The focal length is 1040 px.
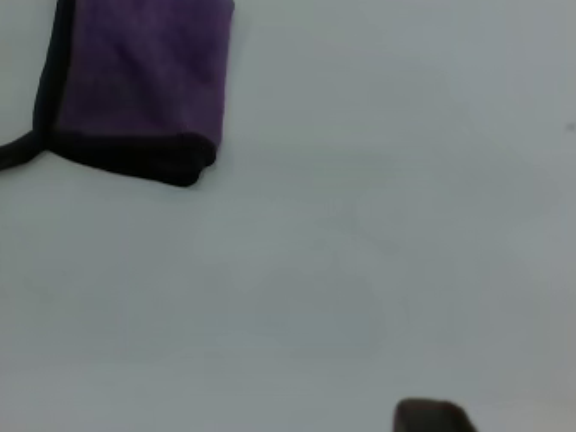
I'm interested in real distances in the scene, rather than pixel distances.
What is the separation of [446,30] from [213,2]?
132mm

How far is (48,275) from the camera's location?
0.514m

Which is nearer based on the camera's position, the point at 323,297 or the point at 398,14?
the point at 323,297

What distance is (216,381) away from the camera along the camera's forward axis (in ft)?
1.625

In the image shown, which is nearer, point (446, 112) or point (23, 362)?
point (23, 362)

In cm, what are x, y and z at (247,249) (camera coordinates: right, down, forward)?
(-2.0, 1.7, 52.9)

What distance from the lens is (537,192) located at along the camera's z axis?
55.3cm

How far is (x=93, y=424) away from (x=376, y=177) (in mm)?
193

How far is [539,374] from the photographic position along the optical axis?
1.666 ft

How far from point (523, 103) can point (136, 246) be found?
0.732 ft

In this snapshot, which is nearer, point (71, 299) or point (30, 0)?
point (71, 299)

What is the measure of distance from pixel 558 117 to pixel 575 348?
0.427 feet

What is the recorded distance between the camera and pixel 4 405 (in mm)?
481

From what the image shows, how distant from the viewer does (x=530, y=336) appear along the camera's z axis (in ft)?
1.695

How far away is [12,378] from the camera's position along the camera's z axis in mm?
488

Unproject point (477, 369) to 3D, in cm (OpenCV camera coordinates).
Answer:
(8.9, 7.2, 50.7)

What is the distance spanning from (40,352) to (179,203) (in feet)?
0.344

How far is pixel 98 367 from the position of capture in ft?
1.620

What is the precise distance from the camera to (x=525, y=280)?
530mm

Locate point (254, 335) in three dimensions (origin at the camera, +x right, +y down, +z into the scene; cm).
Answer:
(-1.6, 5.8, 50.7)

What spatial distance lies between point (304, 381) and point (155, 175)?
135mm
